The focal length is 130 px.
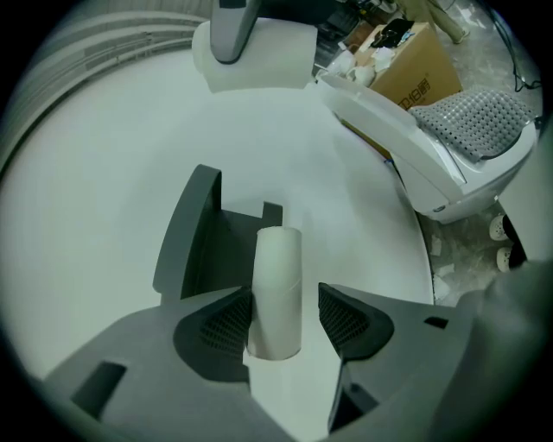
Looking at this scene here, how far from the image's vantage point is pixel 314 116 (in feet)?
1.423

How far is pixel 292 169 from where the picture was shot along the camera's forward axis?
262mm

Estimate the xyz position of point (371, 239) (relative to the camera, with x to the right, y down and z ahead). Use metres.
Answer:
(0.225, 0.046, 0.280)

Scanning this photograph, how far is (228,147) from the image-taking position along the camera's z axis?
224mm

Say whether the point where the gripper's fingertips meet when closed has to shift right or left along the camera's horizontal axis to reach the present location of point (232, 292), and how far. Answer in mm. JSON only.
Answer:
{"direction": "left", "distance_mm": 37}

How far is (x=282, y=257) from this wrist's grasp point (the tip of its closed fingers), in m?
0.037

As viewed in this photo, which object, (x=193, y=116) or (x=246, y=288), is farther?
(x=193, y=116)

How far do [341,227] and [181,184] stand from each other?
298mm

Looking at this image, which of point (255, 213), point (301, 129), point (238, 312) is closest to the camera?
point (238, 312)

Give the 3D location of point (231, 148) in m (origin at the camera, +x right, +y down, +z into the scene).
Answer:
(-0.093, -0.142, 0.226)

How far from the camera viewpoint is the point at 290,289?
81 millimetres

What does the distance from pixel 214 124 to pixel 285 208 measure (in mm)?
251

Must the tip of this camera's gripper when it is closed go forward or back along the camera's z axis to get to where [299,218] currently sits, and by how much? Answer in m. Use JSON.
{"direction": "forward", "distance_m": 0.110}

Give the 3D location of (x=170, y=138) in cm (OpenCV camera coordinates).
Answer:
(-21.1, -16.0, 18.4)

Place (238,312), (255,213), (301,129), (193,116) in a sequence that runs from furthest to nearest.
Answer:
(301,129) → (193,116) → (255,213) → (238,312)

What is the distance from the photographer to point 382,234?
0.308m

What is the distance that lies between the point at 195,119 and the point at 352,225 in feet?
1.419

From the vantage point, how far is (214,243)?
162 mm

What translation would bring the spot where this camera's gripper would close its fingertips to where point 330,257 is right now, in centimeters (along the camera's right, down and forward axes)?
(8.2, 1.2, 10.6)

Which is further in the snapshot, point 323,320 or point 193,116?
point 193,116

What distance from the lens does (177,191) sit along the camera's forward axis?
0.523 feet

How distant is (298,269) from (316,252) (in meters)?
0.131

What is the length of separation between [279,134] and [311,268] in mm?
323

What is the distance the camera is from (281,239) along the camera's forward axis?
0.092 meters

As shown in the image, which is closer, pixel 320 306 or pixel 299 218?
pixel 320 306

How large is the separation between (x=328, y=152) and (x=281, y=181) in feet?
0.755

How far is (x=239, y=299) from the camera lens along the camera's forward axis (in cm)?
7.0
